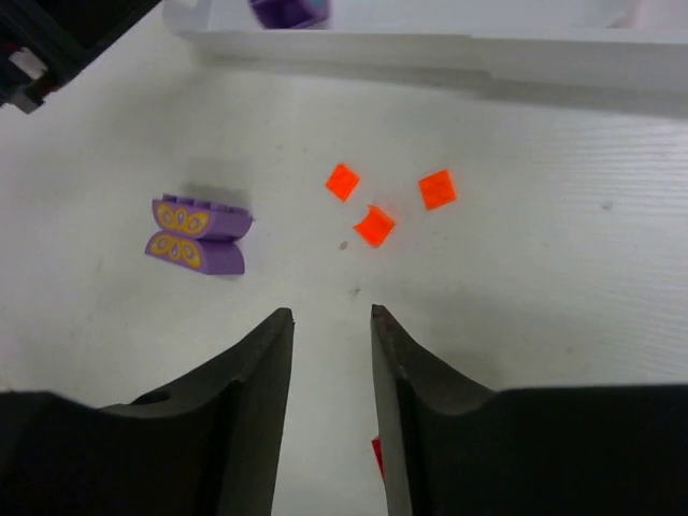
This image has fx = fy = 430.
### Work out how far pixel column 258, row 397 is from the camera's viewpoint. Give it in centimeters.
I'd say 9.0 centimeters.

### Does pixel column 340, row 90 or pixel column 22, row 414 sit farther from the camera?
Pixel column 340, row 90 is further away.

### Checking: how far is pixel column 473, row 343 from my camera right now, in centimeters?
It's 20.4 centimeters away.

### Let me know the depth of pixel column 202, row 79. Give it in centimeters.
Pixel column 202, row 79 sits about 30.1 centimeters away.

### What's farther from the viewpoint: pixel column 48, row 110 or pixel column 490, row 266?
Pixel column 48, row 110 is further away.

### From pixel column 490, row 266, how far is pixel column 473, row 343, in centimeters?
Looks like 3.8 centimeters.

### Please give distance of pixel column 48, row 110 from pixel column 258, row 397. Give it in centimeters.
Somewhere around 46.1 centimeters.

